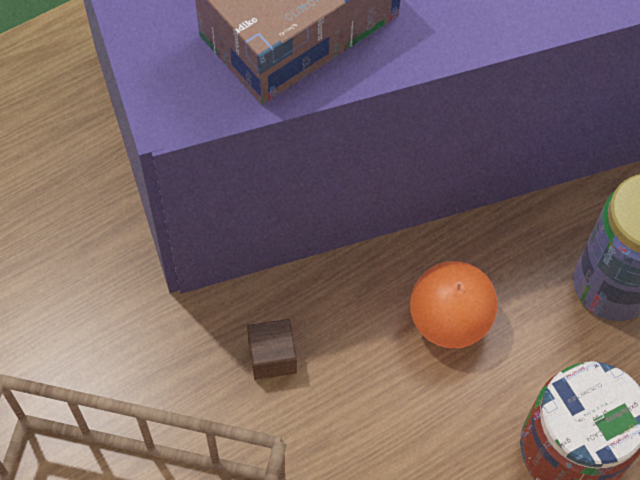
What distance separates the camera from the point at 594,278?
105.3cm

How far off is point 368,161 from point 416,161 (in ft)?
0.156

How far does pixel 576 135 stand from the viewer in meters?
1.079

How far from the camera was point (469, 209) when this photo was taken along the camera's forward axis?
1142 mm

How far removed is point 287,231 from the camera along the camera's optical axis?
1062 millimetres

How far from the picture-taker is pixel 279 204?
101.5 cm

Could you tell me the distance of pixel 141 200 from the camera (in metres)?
1.135

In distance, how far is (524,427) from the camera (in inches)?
40.44

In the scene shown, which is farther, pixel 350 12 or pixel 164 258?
pixel 164 258

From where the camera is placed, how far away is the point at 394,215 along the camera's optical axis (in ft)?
3.616

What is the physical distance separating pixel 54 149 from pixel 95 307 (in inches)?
6.45

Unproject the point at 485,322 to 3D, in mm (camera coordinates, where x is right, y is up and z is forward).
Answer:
(135, -67, 1042)

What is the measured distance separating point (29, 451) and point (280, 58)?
39.8cm

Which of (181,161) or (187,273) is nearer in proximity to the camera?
(181,161)

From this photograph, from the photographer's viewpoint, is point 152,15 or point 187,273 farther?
point 187,273

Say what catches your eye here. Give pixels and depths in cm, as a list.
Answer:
- cube (272, 349): 104.3 cm

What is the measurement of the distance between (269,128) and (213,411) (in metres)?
0.272

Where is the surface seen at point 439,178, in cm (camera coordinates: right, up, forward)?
(10.0, 5.1, 106.7)
